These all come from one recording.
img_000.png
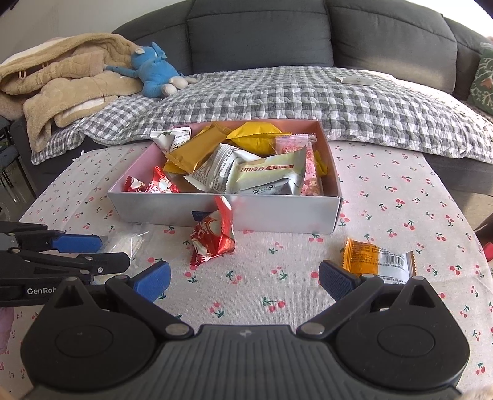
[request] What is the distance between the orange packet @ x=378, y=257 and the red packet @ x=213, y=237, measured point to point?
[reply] The orange packet @ x=378, y=257 and the red packet @ x=213, y=237 are 0.141 m apart.
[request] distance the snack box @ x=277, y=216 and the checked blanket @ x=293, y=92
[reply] The distance of the snack box @ x=277, y=216 from the checked blanket @ x=293, y=92 is about 0.290 m.
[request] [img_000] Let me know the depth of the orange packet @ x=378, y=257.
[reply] The orange packet @ x=378, y=257 sits 0.170 m from the camera.
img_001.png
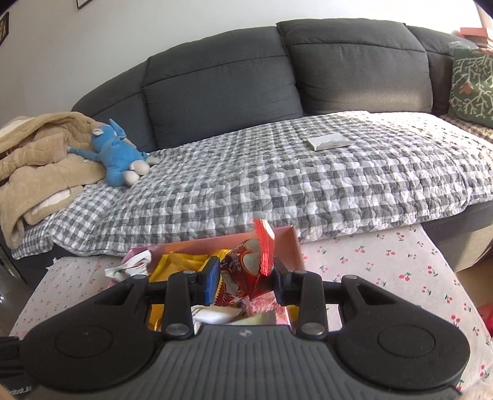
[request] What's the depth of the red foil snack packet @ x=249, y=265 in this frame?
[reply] The range from the camera to the red foil snack packet @ x=249, y=265 is 0.122 m.
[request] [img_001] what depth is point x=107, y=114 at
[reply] As far as I can tell, point x=107, y=114 is 0.813 m from the camera.
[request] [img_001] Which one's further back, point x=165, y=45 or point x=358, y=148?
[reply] Measured from the camera, the farther of point x=165, y=45 and point x=358, y=148 is point x=165, y=45.
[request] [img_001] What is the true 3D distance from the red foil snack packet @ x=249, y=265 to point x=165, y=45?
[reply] From the red foil snack packet @ x=249, y=265 to point x=165, y=45 it is 1.131 m.
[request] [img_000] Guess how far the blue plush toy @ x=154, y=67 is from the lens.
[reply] The depth at the blue plush toy @ x=154, y=67 is 0.637 m.
